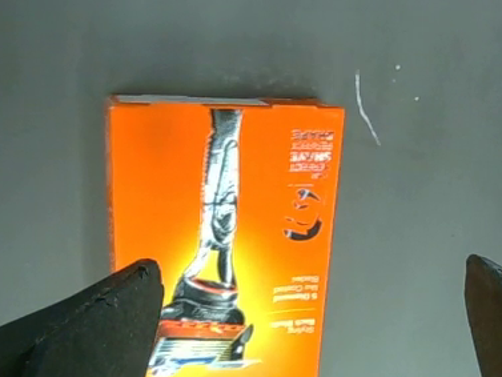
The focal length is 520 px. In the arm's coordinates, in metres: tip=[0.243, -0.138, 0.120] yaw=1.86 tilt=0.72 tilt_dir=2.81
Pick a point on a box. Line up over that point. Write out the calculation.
Box: pixel (223, 185)
Spot straight below the gripper: (222, 196)
Error right in the image ≈ -0.001 m
Error up in the image ≈ 0.004 m
Image right, in the arm's axes = (cos(yaw), sin(yaw)) = (cos(1.86), sin(1.86)) = (-0.285, 0.958)
Image up, in the arm's axes = (-sin(yaw), cos(yaw)) = (-0.958, -0.285)
Move = error right × image right + error up × image up = -0.001 × (-0.285, 0.958) + 0.004 × (-0.958, -0.285) = (-0.004, -0.002) m
Goal = tip + move = (0.243, -0.138) + (-0.004, -0.002) = (0.239, -0.140) m
Length of the move = √((-0.004)² + (-0.002)²) = 0.004 m
Lined up before moving (within 0.02 m)? 0.004 < 0.02, so yes
